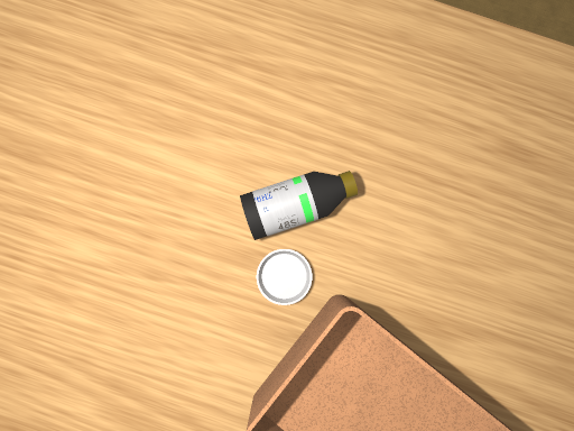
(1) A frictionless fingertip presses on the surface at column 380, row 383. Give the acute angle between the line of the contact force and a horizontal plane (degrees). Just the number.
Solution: 90
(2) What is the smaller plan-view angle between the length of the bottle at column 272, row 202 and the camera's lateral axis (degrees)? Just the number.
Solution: 18
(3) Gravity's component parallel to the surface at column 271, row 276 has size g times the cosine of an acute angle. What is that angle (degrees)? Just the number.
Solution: 90
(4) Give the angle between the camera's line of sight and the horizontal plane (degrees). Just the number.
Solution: 87
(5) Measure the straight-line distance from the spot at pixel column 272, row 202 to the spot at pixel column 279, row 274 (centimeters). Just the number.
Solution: 9.7
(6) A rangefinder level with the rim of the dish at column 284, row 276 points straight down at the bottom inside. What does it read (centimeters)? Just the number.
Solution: 0.9
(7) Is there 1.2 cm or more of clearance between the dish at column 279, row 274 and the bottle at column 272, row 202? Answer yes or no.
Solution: yes
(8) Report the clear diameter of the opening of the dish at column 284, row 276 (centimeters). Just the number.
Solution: 6.1
